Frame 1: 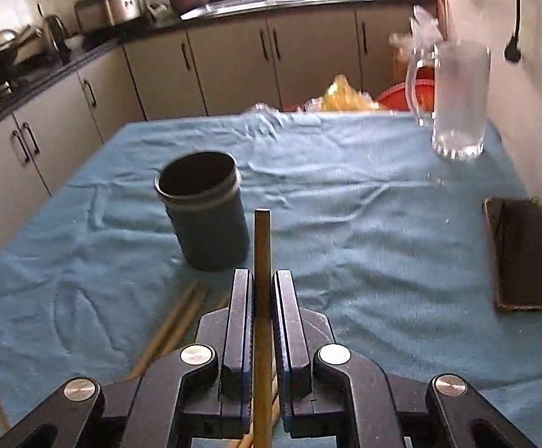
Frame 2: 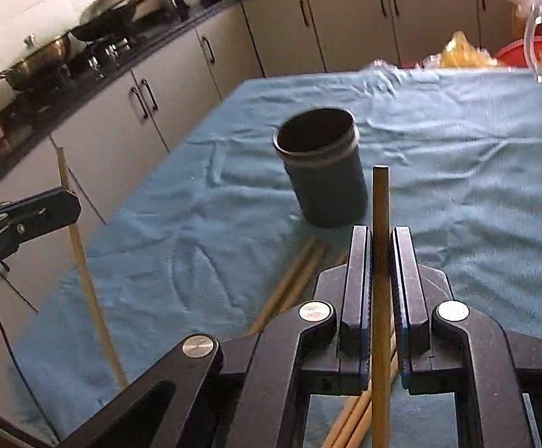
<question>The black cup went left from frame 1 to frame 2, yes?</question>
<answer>No.</answer>
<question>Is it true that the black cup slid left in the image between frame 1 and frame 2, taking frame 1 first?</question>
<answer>No.</answer>
